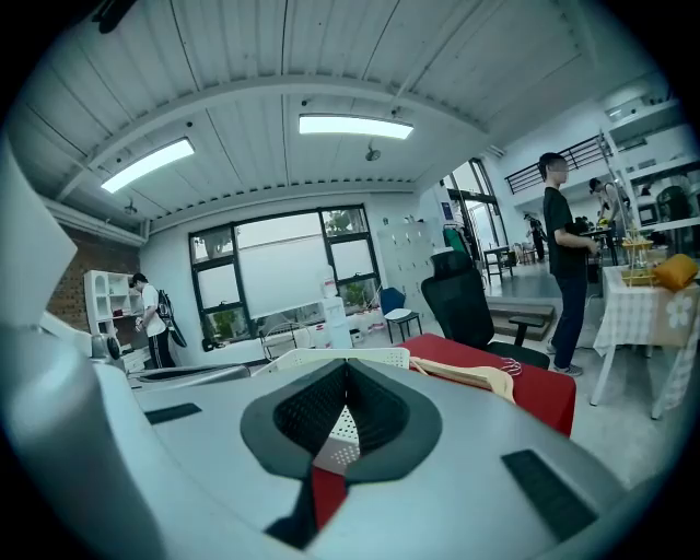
**Question:** What's the as-the-crow-flies distance from point (271, 287) to point (492, 261)? (in m) Round it.
**Answer:** 5.0

**Question:** Find the depth of point (464, 298). (in m) Round it.
**Answer:** 1.0

**Question:** How far is point (399, 172) from where the picture was taken? (in m) Round it.
**Answer:** 2.8

**Question:** Depth to point (482, 219), please. (in m) Round it.
**Answer:** 3.9

